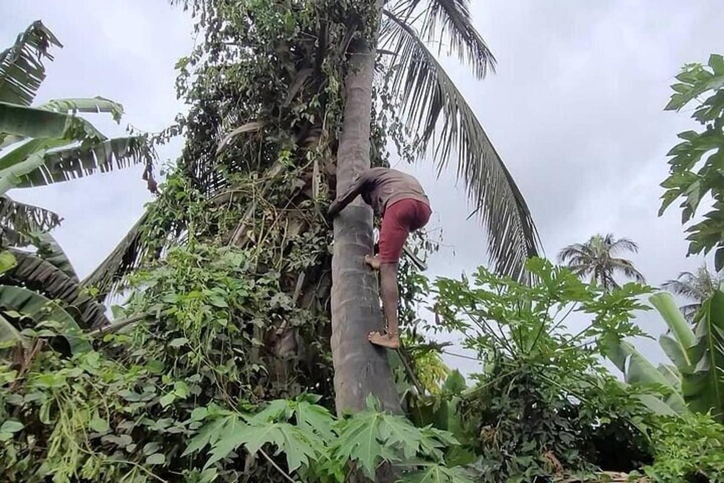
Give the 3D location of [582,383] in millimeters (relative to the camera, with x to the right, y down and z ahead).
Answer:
(1240, 799, 3471)

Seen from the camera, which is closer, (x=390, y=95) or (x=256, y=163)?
(x=256, y=163)

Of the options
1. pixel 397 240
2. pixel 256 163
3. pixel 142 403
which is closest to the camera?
pixel 142 403

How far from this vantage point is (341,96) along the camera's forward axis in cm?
465

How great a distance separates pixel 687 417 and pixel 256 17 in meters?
3.76

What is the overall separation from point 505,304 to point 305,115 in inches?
82.6

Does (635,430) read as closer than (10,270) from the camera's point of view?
Yes

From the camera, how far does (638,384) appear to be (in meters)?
3.79

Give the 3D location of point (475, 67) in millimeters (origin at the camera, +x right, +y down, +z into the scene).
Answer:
(1177, -1805, 6422)

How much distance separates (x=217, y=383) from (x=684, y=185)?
241cm

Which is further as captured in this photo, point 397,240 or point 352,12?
point 352,12

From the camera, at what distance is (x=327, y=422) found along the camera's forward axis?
2529 mm

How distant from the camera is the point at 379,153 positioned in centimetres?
518

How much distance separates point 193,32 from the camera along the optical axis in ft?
16.2

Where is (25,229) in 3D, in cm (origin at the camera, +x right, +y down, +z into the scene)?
(-301, -10, 550)

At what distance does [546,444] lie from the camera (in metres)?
3.20

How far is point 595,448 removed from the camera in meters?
3.48

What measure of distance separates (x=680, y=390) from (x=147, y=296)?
3.87 meters

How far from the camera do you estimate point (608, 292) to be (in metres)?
3.44

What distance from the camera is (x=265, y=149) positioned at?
4633 mm

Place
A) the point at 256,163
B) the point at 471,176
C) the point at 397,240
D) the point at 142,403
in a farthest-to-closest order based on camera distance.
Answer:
1. the point at 471,176
2. the point at 256,163
3. the point at 397,240
4. the point at 142,403

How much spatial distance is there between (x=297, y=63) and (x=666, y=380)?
3.96 metres

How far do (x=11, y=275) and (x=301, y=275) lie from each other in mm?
3109
